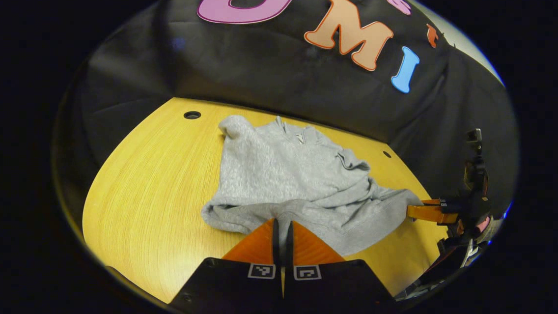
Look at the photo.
Of pixel (x=232, y=155) and pixel (x=165, y=111), the lower depth value goes to pixel (x=232, y=155).
The estimated depth of pixel (x=322, y=125) from the camera is 60.8 centimetres.
Of pixel (x=366, y=126) and pixel (x=347, y=265), the one in front from the camera's view is pixel (x=347, y=265).
In this photo, of pixel (x=259, y=165) and pixel (x=219, y=83), the more distant one is pixel (x=219, y=83).
The vector from pixel (x=232, y=155) to pixel (x=259, y=165) has a length of 5.9 centimetres.
The real-world distance between pixel (x=366, y=126) and pixel (x=347, y=265) is approximately 71.6 centimetres.
The real-world distance between pixel (x=219, y=83) and pixel (x=165, y=111) is approximately 20.0 centimetres.
